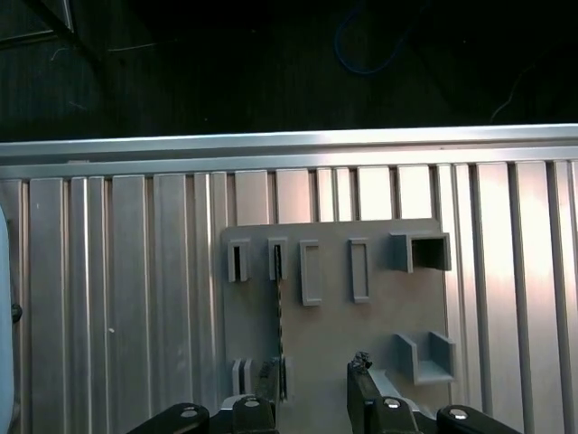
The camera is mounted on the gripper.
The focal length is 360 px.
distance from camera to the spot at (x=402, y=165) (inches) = 13.9
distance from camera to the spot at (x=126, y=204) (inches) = 13.6
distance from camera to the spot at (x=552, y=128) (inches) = 14.0
